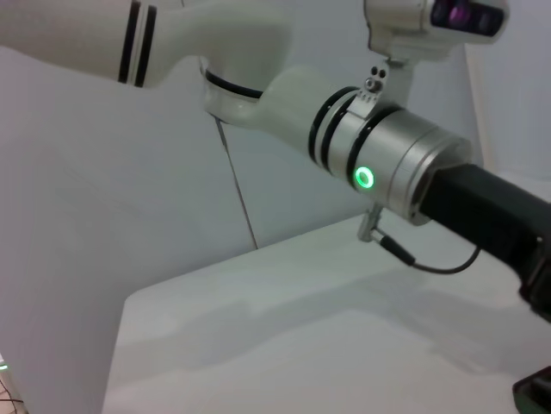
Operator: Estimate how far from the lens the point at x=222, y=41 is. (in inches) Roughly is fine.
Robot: 16
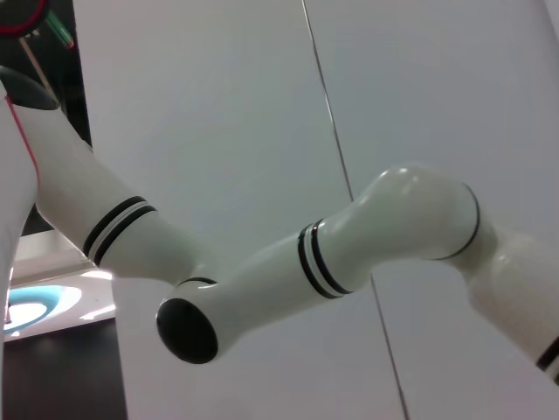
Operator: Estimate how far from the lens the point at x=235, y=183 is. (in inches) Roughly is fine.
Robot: 32
